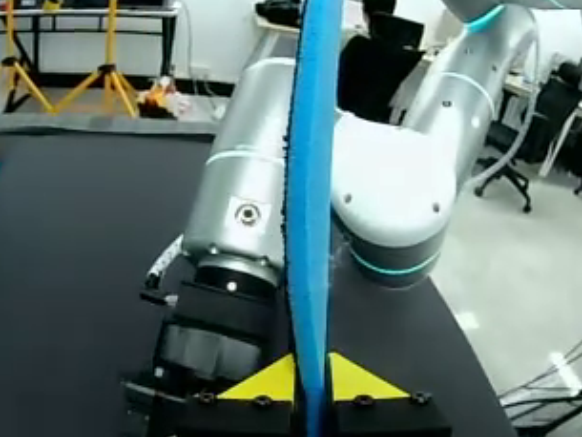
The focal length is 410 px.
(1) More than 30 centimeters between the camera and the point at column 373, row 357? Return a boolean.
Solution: True
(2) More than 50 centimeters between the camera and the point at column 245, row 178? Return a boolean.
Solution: False
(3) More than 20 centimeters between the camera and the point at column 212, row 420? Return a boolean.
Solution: False
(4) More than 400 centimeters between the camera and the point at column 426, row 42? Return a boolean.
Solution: False
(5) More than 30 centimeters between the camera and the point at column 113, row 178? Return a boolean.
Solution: True
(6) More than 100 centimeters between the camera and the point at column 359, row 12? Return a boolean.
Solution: True
